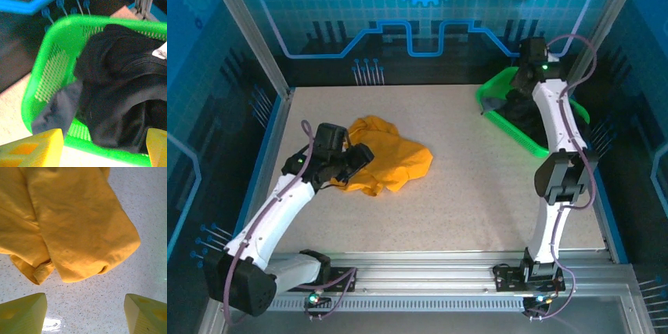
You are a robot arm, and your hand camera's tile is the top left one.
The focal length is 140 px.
Query: Does the green basket at (39, 73) lie on the left-hand or right-hand side of the gripper?
Result: left
Query: Side offset from my fingertips to the crumpled dark garment at (129, 90) in meters? Leave out the unit. Count right as positive.
Result: +0.038
Query: Estimate the camera's range to the green basket at (39, 73). In meters, please. Leave out the unit.
Result: 0.279
Query: distance camera the crumpled dark garment at (129, 90)
In meters, please. Leave out the unit.
Result: 0.200
